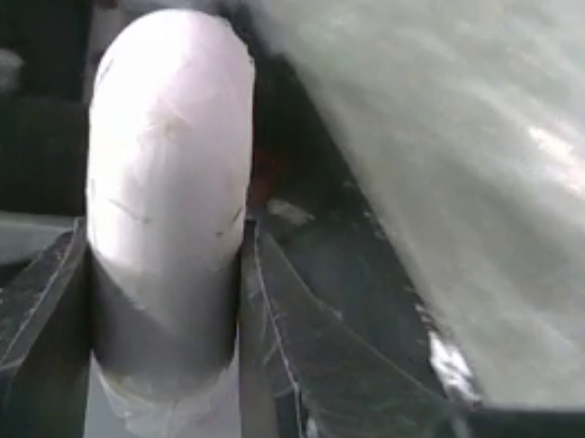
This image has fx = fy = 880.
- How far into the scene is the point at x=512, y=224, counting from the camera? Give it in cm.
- 46.8 centimetres.
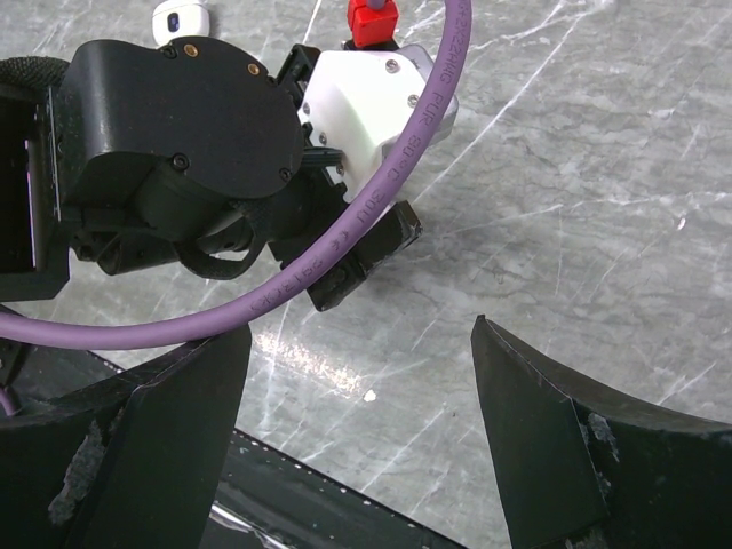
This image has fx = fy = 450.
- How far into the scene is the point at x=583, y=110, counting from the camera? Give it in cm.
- 34.3 centimetres.
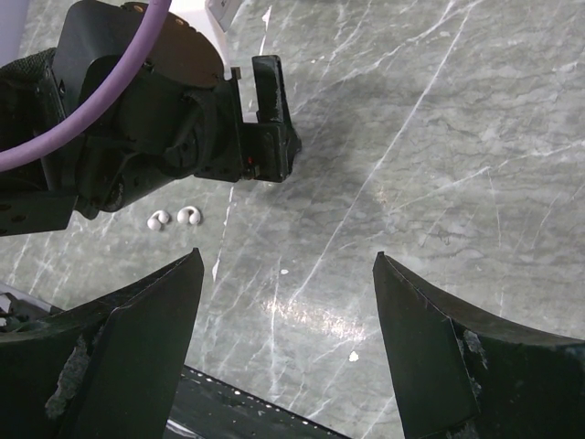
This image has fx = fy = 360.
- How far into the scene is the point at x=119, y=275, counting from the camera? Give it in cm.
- 47.1 centimetres.
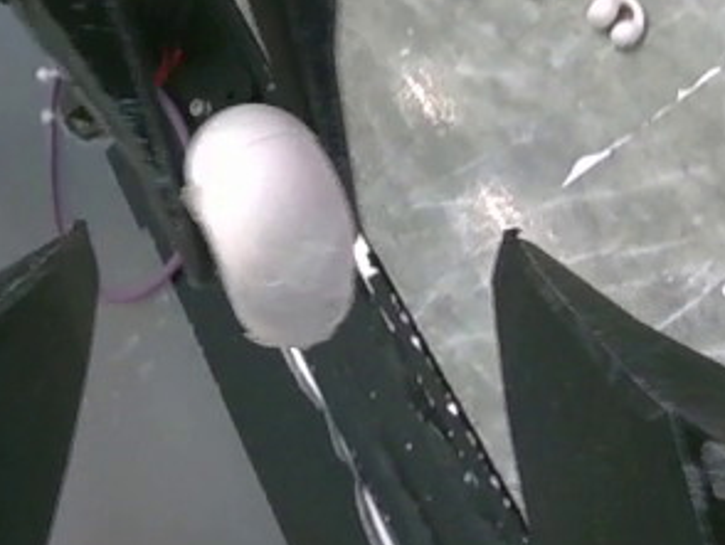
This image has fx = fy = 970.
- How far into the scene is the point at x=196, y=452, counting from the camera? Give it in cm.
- 55.3 centimetres.
